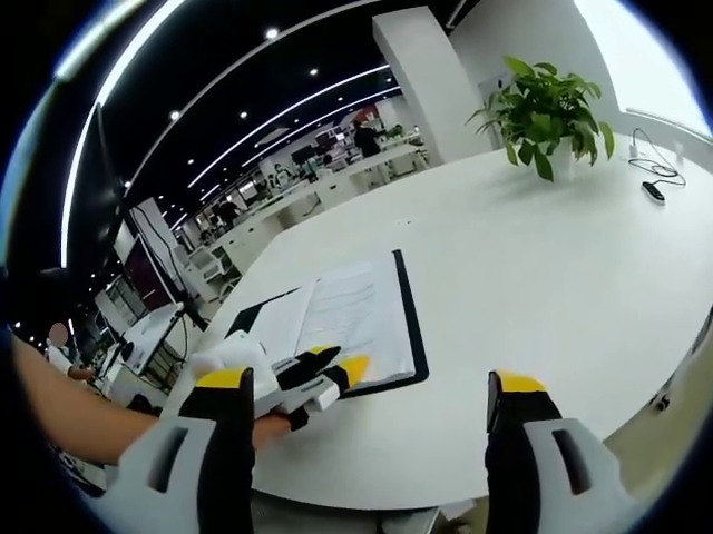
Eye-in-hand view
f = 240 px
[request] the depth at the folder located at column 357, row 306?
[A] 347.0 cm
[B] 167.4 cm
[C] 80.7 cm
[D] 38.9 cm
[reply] [D]
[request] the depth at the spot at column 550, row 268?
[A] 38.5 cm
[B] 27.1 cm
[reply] [B]
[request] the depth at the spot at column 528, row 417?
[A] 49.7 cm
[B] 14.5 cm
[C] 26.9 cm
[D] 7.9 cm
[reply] [D]
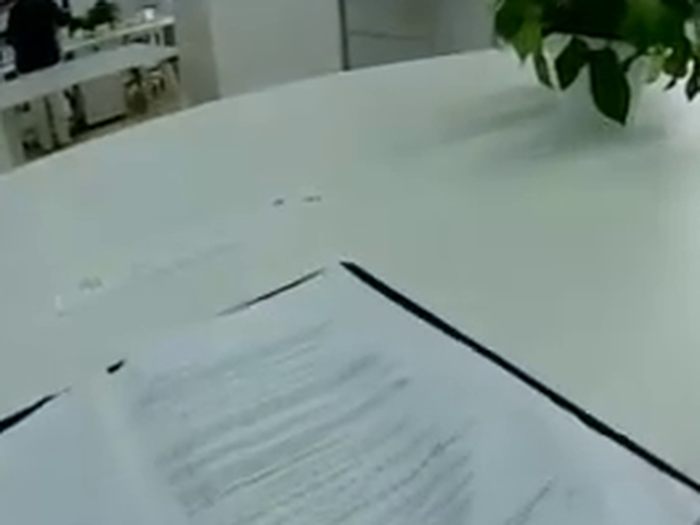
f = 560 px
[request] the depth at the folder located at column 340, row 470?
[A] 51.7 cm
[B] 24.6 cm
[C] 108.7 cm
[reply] [B]
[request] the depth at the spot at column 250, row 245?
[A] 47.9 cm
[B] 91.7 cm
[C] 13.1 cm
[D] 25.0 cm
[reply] [A]
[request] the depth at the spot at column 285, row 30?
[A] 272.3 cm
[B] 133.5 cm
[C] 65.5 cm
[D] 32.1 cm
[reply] [A]
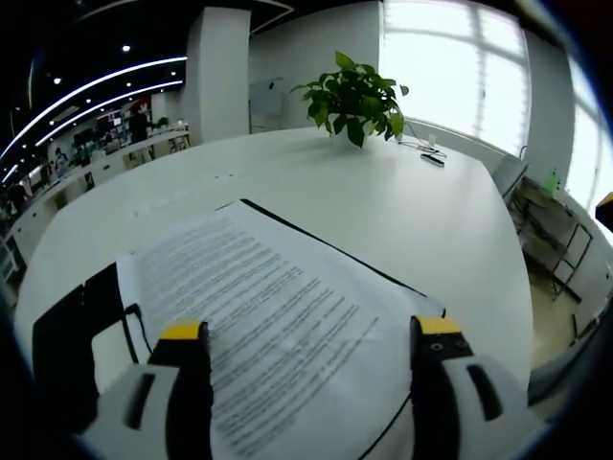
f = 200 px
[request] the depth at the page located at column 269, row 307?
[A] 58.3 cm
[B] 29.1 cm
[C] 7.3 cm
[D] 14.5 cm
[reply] [D]
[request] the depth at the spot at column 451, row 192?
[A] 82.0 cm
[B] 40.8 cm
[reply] [B]
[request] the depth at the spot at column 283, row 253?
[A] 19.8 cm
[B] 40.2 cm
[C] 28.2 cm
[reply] [A]
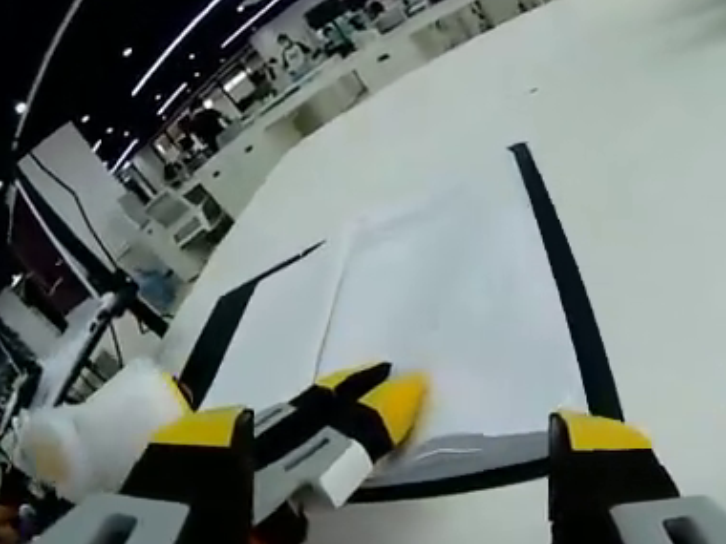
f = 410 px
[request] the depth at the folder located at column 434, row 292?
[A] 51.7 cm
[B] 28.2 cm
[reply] [B]
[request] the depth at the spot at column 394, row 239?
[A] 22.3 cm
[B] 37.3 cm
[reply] [B]
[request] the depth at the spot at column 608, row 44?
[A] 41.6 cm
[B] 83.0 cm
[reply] [A]
